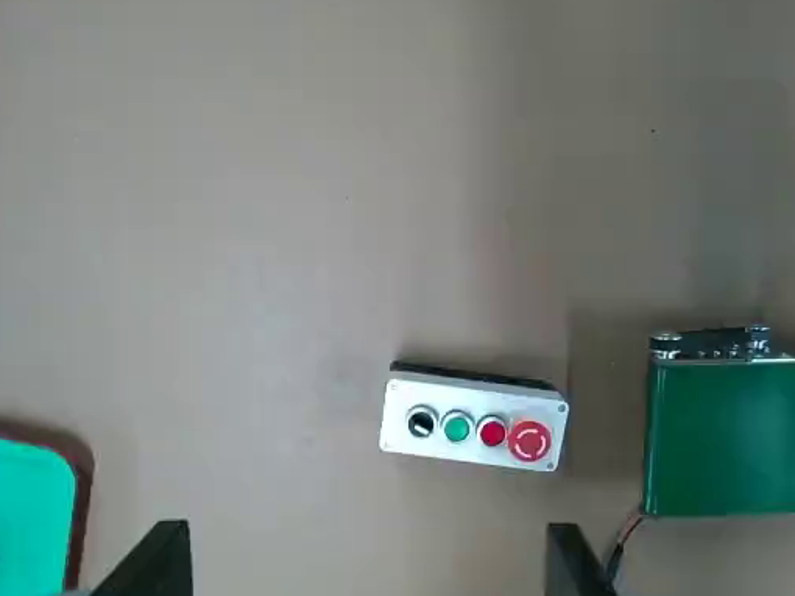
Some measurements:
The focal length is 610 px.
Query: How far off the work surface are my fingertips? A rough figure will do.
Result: 0.46 meters
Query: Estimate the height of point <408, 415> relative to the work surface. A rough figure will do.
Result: 0.07 meters
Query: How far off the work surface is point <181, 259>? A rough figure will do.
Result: 0.00 meters
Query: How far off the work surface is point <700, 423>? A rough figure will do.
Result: 0.07 meters
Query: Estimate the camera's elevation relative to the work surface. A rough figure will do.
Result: 0.60 meters
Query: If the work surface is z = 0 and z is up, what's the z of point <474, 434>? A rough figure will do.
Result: 0.08 meters
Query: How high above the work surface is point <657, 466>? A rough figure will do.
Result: 0.07 meters
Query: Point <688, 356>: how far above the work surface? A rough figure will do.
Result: 0.06 meters
